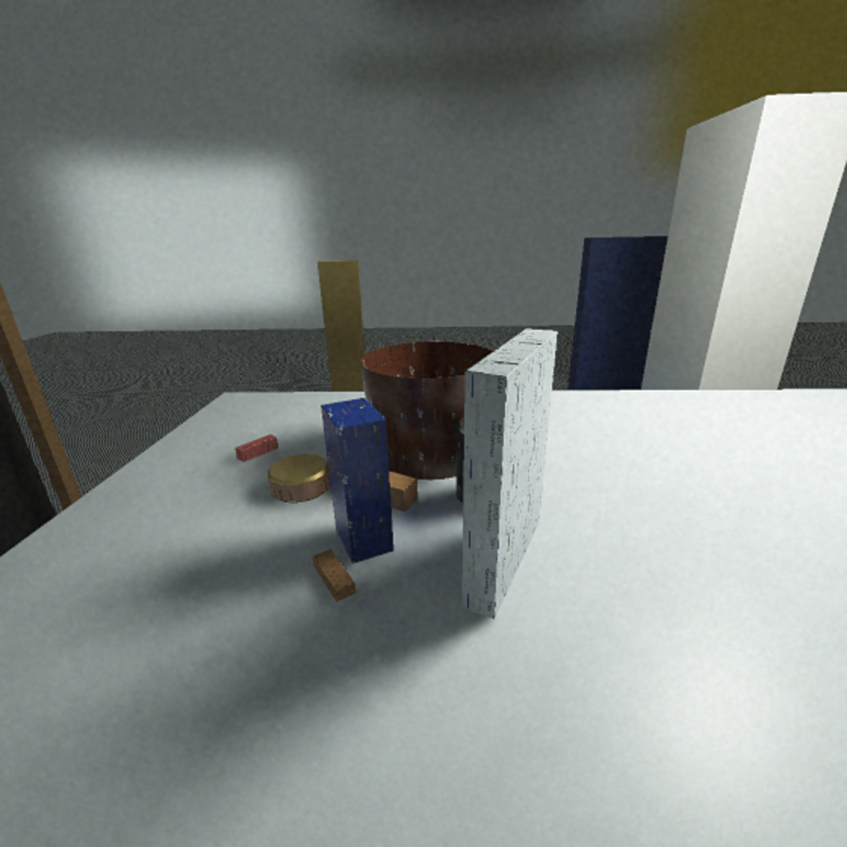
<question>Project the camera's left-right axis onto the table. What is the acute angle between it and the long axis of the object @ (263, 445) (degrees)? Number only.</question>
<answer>49</answer>
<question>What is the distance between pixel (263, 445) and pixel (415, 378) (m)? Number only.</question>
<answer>0.316</answer>
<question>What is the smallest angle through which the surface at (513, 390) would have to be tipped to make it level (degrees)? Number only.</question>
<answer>90</answer>
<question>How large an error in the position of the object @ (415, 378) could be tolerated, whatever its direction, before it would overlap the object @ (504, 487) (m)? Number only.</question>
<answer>0.105</answer>
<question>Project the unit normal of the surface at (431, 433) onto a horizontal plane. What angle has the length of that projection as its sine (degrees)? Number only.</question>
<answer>84</answer>
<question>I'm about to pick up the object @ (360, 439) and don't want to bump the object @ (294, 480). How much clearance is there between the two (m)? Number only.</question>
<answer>0.077</answer>
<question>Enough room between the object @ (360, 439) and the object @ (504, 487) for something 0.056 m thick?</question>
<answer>yes</answer>
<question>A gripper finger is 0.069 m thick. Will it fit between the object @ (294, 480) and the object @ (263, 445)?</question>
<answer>yes</answer>
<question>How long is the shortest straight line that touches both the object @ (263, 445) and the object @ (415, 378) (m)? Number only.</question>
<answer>0.170</answer>
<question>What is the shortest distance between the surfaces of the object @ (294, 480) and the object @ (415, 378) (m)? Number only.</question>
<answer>0.079</answer>
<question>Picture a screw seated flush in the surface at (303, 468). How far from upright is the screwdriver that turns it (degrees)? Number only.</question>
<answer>0</answer>
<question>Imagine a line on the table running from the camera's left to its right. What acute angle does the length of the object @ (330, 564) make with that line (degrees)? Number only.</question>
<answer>57</answer>
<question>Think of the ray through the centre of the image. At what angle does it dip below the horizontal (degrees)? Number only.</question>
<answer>23</answer>
